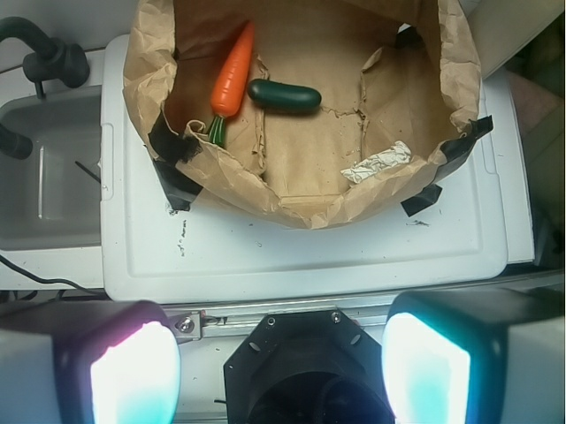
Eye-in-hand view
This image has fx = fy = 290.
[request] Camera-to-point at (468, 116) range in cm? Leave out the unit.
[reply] 17.8
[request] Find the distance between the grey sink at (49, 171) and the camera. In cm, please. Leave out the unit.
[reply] 34.5
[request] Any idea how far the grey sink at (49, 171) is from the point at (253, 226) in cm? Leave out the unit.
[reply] 27.1
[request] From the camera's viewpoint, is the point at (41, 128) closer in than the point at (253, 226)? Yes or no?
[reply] No
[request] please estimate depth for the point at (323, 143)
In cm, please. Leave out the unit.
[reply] 29.7
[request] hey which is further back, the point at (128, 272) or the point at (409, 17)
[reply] point at (128, 272)
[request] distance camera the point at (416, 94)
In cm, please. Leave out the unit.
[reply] 28.7
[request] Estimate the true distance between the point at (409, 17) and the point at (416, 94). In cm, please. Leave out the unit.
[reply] 8.0
